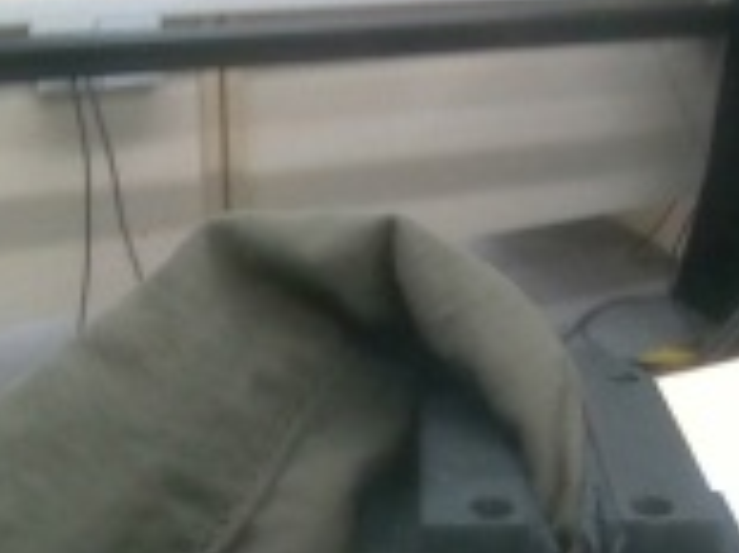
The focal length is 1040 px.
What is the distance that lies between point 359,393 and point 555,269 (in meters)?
2.168

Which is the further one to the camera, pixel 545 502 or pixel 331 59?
pixel 331 59

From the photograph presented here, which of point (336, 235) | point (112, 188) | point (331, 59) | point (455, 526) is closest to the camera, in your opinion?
point (455, 526)

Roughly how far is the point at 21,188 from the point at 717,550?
1.417 m

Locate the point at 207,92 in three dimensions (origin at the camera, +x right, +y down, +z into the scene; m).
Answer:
(-0.225, -0.255, 1.501)

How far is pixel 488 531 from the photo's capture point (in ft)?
0.261

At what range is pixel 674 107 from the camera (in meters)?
1.939

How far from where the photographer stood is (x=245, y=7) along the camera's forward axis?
4.767ft

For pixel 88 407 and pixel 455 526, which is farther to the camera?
pixel 88 407

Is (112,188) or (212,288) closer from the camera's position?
(212,288)

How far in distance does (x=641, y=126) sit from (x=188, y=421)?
1.902 meters

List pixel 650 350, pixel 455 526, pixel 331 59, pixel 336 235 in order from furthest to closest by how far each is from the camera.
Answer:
pixel 650 350, pixel 331 59, pixel 336 235, pixel 455 526

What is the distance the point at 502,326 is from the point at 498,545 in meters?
0.026

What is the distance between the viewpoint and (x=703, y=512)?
0.079 meters

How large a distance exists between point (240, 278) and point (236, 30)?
1.027 m

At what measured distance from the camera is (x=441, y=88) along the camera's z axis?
168.7 cm

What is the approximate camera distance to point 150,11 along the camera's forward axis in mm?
1391

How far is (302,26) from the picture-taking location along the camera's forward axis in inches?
44.92

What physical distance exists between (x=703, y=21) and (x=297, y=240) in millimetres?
1390

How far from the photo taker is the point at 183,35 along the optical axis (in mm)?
1083

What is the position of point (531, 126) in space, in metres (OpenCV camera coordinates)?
(0.282, -0.256, 1.805)

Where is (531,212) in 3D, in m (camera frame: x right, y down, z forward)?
(0.297, -0.115, 1.888)

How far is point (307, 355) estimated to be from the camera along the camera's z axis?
0.126 metres
